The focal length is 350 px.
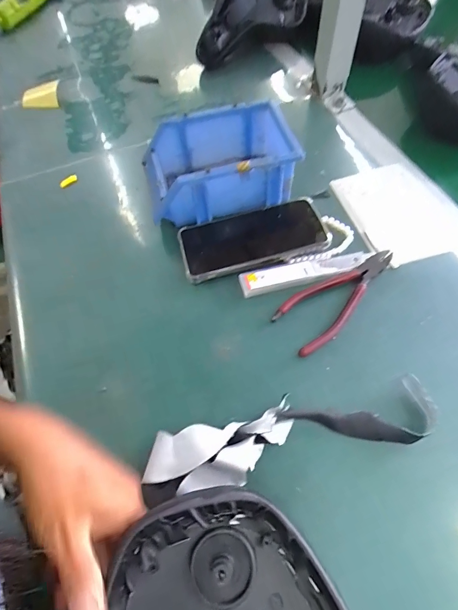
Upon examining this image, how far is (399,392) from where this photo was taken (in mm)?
318

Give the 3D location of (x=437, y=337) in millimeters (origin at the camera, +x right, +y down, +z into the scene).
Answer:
(204, 32, 344)

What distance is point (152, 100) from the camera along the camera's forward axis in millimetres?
625

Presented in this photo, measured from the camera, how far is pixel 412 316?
1.171ft

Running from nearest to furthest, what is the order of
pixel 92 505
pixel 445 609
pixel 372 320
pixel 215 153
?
pixel 92 505, pixel 445 609, pixel 372 320, pixel 215 153

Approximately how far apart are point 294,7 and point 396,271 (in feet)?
2.01

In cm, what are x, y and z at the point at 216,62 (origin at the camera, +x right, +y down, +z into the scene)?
(-2.3, -45.5, 65.9)

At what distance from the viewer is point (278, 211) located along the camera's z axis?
1.430ft

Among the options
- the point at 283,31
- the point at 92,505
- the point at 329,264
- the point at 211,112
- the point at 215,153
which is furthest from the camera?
the point at 283,31

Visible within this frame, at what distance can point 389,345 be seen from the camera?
341 millimetres

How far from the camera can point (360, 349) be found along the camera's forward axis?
1.117ft

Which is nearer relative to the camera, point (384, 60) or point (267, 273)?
point (267, 273)

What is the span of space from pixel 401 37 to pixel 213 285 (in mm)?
602

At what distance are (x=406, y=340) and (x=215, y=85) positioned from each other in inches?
24.79

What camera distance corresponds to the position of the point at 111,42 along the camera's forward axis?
768 mm

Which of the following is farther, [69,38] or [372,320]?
[69,38]

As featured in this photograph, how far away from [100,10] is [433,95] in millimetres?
779

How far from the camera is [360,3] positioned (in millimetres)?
474

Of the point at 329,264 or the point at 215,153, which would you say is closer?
the point at 329,264

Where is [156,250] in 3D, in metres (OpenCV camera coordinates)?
(-0.090, -0.068, 0.441)

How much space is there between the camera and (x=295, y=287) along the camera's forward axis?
1.243 ft

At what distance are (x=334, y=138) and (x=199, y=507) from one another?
509 millimetres

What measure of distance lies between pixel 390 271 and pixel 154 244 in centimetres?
27.8
